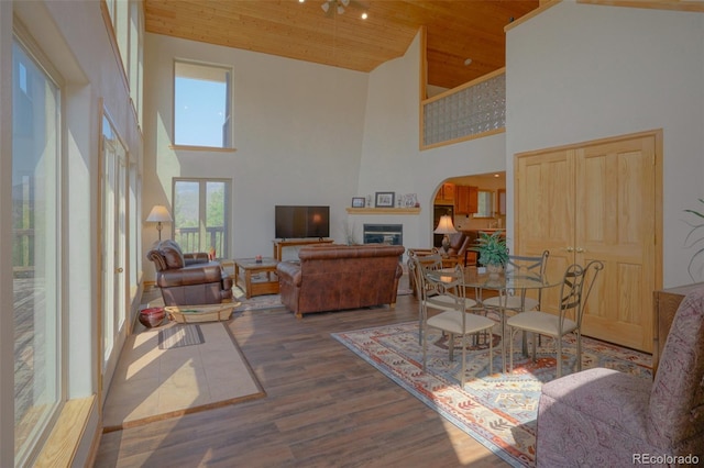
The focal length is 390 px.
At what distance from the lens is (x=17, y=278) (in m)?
1.60

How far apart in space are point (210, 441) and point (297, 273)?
2715 millimetres

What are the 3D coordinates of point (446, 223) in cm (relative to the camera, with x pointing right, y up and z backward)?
(158, 18, -661)

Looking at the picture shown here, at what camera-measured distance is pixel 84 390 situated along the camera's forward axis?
2.23 m

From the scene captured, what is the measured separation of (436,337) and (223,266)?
5.25 meters

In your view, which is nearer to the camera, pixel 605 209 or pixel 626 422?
pixel 626 422

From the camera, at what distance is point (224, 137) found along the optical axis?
8336 millimetres

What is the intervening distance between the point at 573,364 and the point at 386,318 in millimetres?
2171

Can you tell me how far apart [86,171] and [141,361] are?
6.67 ft

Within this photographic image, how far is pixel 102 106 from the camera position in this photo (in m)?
2.55

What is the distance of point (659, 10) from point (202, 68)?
7516 mm

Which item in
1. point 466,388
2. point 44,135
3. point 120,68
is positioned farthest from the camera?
point 120,68

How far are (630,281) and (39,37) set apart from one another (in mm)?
4741

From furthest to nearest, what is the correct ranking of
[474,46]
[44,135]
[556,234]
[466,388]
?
[474,46] → [556,234] → [466,388] → [44,135]

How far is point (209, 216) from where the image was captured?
8.14 m

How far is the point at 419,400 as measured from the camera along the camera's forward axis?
279 centimetres

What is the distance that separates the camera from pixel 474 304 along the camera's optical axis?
366cm

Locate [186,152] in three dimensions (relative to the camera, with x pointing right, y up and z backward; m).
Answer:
(-3.28, 1.62, -7.78)

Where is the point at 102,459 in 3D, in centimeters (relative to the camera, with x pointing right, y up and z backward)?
(-134, -122, -212)

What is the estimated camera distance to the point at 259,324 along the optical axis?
15.4ft

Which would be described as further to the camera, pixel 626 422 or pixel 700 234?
pixel 700 234

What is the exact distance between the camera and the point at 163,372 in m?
3.27

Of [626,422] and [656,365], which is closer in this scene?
[626,422]
